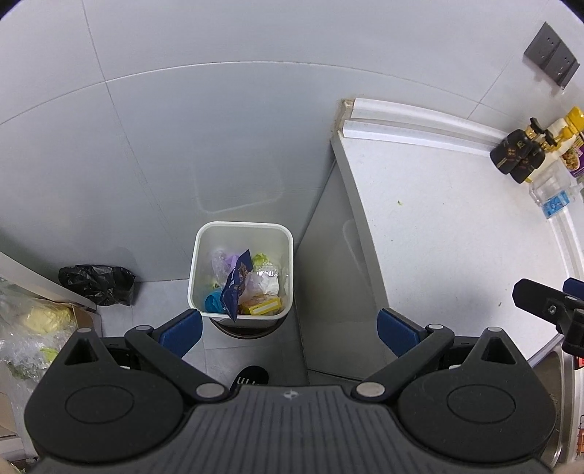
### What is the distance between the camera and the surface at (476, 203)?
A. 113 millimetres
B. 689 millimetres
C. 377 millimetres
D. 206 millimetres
C. 377 millimetres

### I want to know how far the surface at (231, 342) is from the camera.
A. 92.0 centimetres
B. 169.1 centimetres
A. 92.0 centimetres

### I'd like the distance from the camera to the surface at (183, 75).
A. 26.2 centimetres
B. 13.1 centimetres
A. 26.2 centimetres

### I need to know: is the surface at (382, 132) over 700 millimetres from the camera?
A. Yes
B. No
B. No

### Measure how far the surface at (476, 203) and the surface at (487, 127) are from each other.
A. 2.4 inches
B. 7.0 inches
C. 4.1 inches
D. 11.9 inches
B. 7.0 inches

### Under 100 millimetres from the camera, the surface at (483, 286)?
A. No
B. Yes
A. No

